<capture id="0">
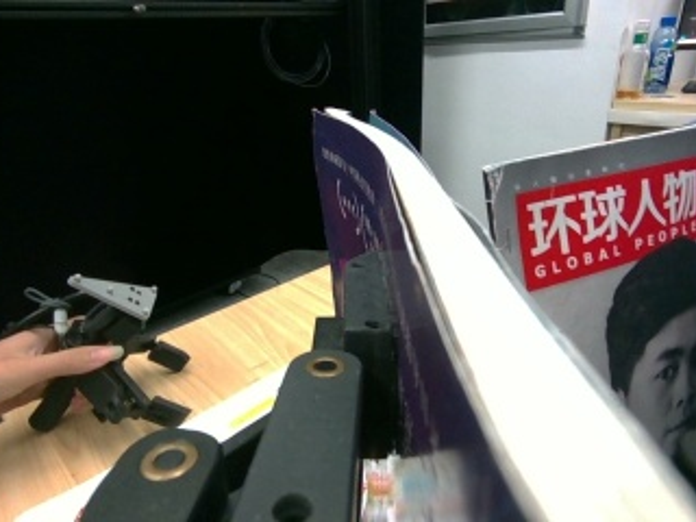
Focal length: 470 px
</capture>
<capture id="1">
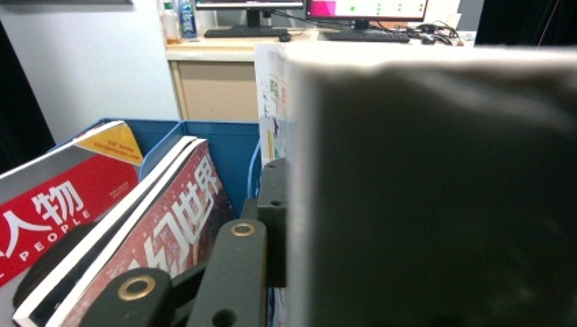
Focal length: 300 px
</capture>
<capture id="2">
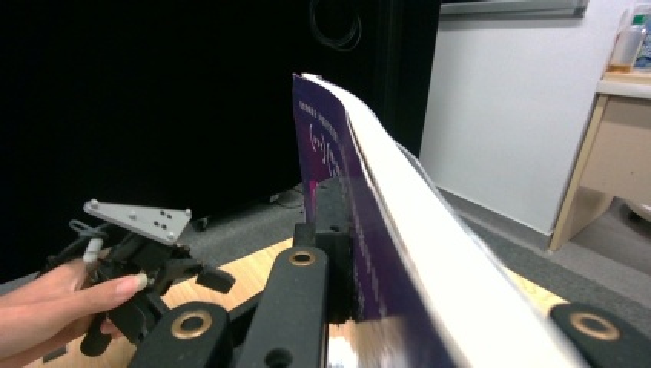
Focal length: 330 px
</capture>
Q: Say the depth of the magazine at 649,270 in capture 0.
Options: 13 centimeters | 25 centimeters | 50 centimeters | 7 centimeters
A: 25 centimeters
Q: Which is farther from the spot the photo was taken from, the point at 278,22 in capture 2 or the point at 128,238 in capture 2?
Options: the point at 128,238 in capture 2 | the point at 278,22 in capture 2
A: the point at 278,22 in capture 2
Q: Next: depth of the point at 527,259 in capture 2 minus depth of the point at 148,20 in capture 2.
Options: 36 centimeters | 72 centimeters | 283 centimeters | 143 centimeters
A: 36 centimeters
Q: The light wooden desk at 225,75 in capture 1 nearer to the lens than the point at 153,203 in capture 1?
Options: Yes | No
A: No
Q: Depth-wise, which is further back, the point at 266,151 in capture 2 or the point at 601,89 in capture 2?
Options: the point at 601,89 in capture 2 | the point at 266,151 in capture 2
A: the point at 266,151 in capture 2
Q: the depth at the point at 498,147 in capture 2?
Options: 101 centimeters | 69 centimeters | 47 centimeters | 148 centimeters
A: 148 centimeters
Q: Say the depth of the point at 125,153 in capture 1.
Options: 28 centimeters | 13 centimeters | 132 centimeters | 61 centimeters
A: 28 centimeters
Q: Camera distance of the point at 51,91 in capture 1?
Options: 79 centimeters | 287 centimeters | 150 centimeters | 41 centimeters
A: 150 centimeters
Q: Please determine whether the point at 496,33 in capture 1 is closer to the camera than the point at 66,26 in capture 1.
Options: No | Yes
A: Yes
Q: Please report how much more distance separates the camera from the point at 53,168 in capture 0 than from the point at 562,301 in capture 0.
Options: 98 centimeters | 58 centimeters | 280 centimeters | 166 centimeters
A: 98 centimeters
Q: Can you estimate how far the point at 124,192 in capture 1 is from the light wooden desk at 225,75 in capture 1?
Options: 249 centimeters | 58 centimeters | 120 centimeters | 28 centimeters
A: 120 centimeters
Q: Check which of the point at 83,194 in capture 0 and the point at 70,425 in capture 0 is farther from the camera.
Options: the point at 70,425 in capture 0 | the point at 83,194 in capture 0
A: the point at 83,194 in capture 0
